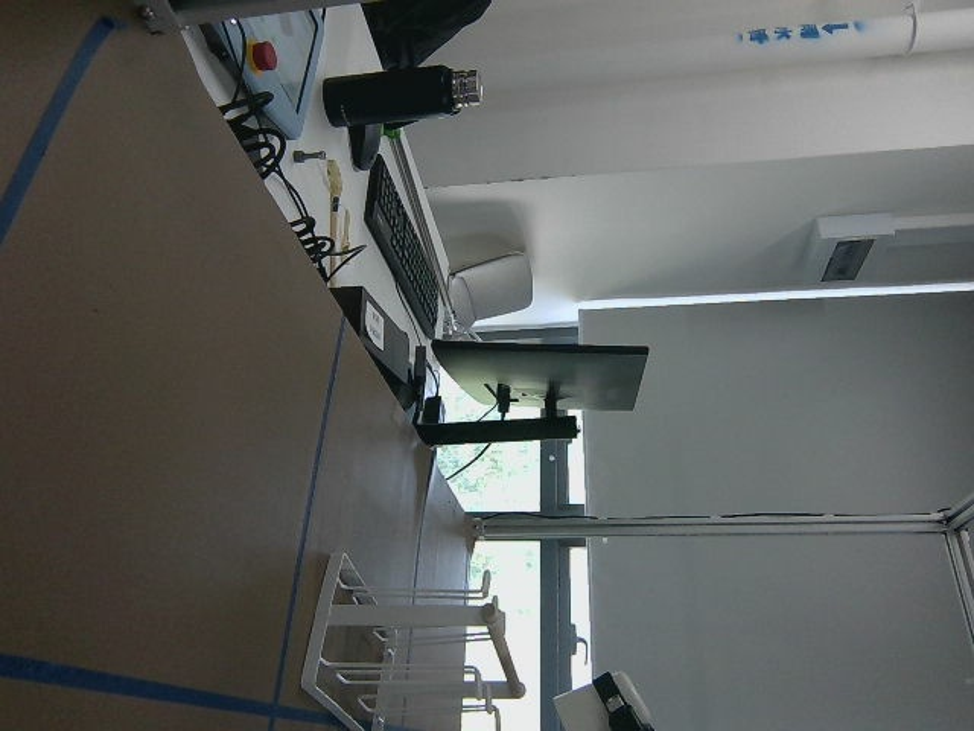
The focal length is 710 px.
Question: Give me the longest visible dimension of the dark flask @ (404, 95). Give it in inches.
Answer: approx. 8.9 in

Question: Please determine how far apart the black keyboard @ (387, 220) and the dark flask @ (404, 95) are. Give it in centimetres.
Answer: approx. 27.7 cm

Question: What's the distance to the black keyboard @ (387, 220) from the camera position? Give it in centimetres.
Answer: approx. 124.9 cm

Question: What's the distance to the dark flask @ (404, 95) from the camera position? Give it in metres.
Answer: approx. 1.010 m

